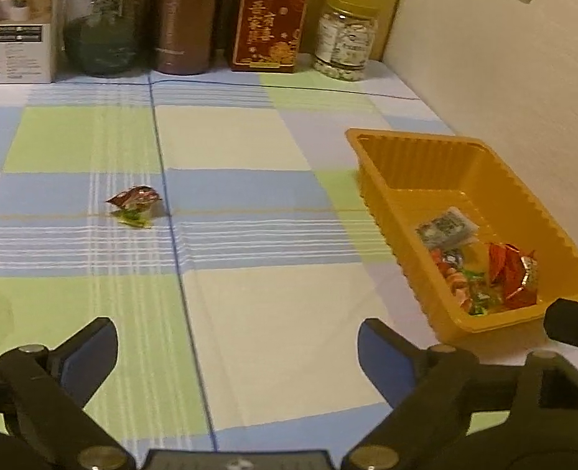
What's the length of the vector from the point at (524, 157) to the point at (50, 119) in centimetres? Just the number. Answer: 63.1
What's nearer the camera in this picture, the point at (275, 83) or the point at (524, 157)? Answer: point at (524, 157)
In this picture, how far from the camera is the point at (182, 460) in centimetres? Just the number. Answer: 6.0
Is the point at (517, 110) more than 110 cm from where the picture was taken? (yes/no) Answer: no
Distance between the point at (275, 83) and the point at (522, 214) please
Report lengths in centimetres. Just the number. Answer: 41.9
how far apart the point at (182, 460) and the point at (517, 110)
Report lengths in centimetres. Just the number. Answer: 65.9
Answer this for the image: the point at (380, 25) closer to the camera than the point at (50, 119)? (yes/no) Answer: no
